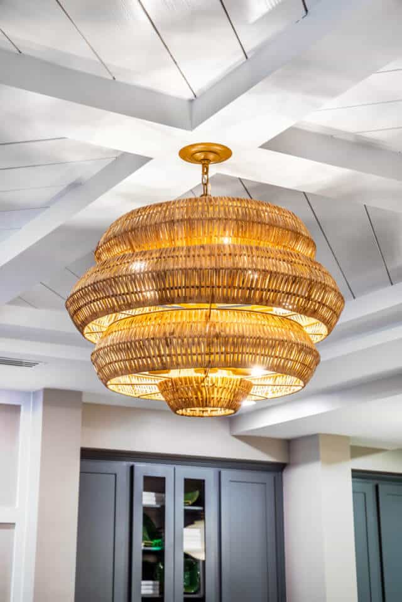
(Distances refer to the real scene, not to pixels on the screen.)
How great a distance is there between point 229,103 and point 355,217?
108cm

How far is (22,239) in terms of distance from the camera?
8.97ft

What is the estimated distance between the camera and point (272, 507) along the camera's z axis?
220 inches

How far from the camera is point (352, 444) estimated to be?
18.8 ft

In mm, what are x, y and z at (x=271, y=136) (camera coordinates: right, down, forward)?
(170, -397, 1919)

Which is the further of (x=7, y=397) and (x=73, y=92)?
(x=7, y=397)

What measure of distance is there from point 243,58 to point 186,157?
1.15ft

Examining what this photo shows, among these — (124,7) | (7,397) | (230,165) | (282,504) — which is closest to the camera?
(124,7)

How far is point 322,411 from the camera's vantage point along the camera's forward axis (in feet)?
15.1

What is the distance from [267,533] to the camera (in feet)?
18.0

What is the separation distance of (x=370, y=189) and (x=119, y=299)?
970 millimetres

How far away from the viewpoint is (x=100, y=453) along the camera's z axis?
501cm

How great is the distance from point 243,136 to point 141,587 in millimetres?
3646

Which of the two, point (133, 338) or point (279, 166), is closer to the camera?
point (133, 338)

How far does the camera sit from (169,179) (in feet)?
7.19

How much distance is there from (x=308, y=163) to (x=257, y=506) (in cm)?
382

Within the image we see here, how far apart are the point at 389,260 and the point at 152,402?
2283mm

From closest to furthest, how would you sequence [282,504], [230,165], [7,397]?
1. [230,165]
2. [7,397]
3. [282,504]

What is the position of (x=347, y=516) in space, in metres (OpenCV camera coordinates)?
(1.00, 1.46, 5.41)

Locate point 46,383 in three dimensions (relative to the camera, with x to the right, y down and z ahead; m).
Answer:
(-0.87, 0.47, 4.52)

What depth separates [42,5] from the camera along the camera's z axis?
158 centimetres

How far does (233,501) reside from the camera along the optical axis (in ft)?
17.7

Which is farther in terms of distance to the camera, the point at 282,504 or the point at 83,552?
the point at 282,504
